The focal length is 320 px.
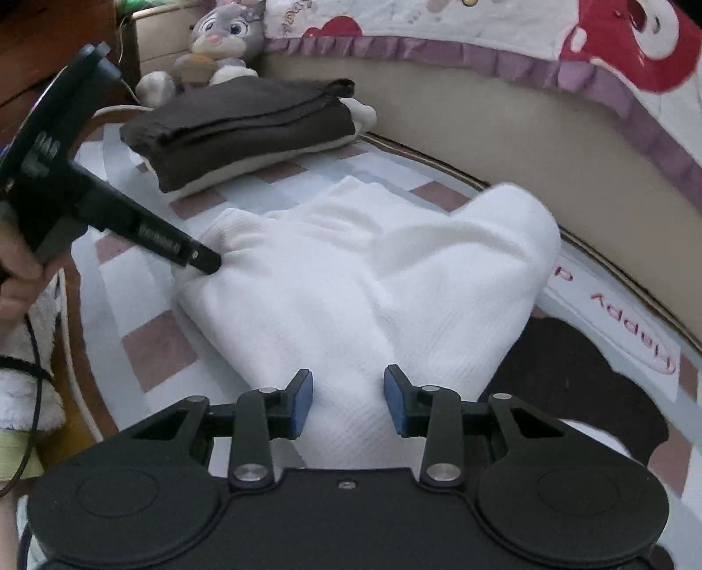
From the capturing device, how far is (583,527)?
35 millimetres

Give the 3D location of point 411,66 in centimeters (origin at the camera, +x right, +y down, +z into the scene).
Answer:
(11.1, -40.4, 43.6)

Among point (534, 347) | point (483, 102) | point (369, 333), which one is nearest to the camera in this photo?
point (369, 333)

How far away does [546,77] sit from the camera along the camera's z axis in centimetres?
28.5

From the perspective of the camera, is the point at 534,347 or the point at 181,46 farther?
the point at 181,46

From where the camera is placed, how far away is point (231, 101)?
1.300 feet

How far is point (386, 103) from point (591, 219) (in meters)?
0.401

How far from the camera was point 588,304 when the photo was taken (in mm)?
291

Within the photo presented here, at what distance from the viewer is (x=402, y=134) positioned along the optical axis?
0.530 meters

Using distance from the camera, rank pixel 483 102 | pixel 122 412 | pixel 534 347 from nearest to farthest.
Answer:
pixel 122 412, pixel 534 347, pixel 483 102

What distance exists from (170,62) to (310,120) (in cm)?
60.0

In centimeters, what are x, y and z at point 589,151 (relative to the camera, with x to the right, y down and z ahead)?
(31.7, -20.3, 30.4)

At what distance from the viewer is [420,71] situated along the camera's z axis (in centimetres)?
43.0

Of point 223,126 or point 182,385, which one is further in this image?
point 223,126

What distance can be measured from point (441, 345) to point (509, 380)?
0.119 metres

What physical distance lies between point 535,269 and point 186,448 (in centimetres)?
19.7

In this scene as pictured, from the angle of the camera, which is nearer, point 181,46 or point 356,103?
point 356,103

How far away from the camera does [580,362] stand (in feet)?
0.794

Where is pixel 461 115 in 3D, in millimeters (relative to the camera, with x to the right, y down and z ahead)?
(181, -300, 426)

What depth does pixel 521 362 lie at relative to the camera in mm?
243

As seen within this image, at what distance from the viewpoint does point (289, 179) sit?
1.435ft

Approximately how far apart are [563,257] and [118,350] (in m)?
0.496

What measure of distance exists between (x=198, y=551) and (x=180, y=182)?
1.353 feet
